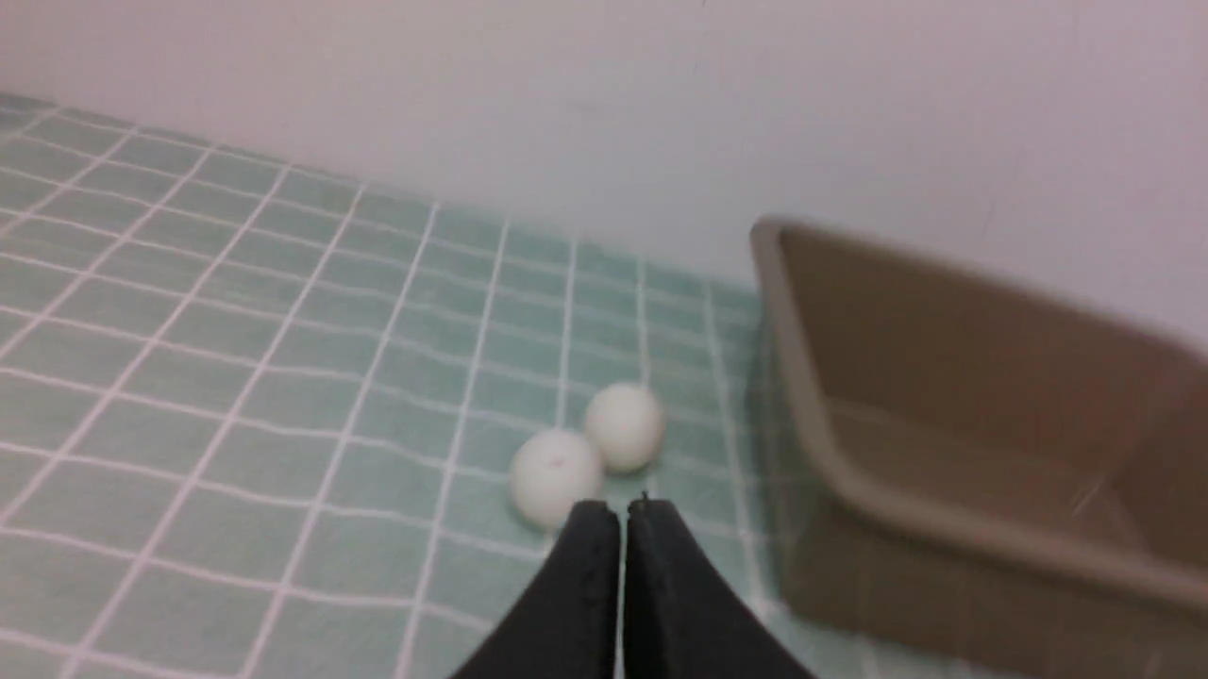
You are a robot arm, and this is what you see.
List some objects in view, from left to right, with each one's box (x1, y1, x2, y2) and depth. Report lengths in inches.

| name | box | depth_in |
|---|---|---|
| white ball | [510, 429, 604, 530] | 13.4 |
| white ball | [583, 383, 666, 473] | 15.2 |
| brown box | [748, 219, 1208, 679] | 19.7 |

